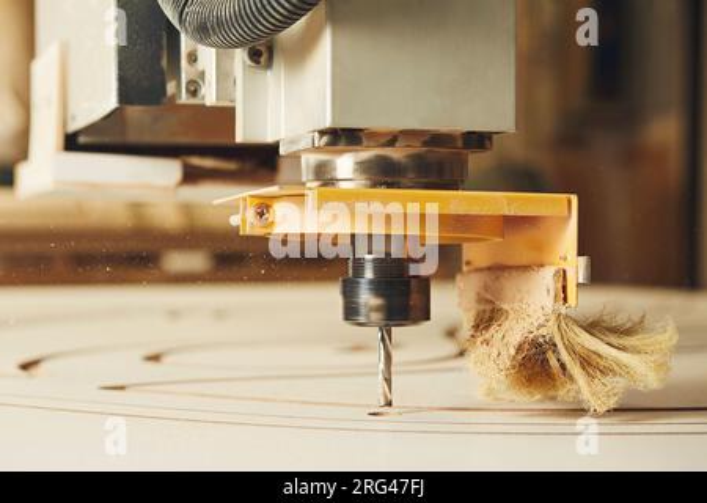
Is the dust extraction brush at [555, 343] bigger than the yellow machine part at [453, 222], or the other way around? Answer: yellow machine part
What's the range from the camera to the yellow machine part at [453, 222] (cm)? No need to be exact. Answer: 95
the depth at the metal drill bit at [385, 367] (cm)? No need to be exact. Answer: 99
